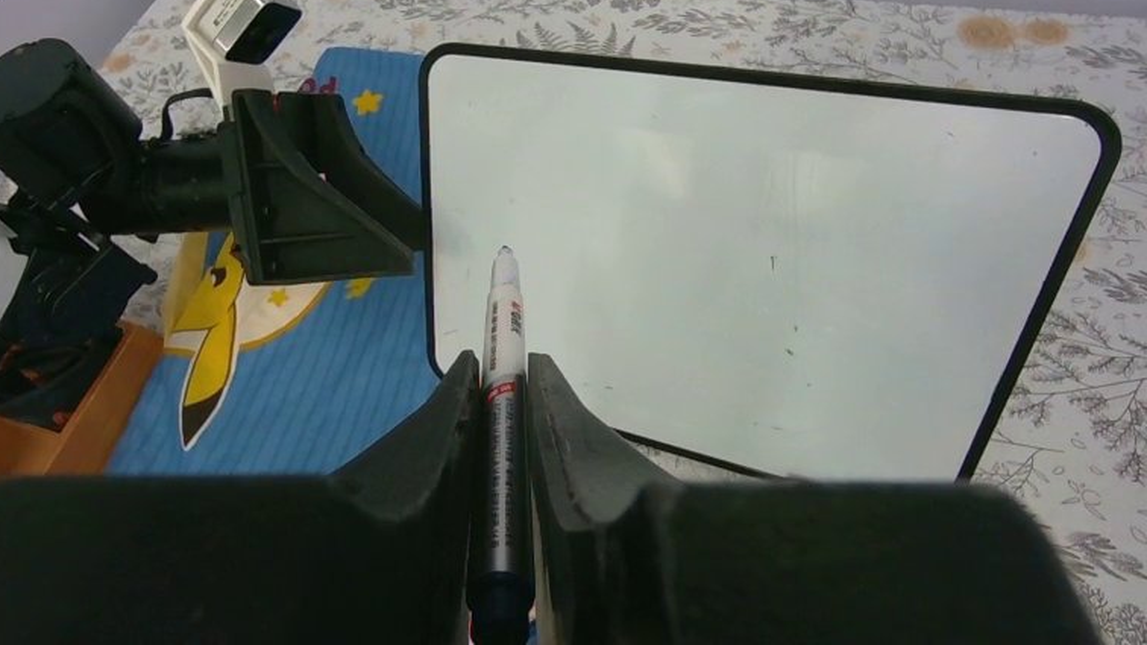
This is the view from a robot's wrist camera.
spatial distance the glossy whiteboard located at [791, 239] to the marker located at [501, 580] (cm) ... 26
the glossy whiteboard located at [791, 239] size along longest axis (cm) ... 29
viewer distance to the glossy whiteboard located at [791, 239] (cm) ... 30
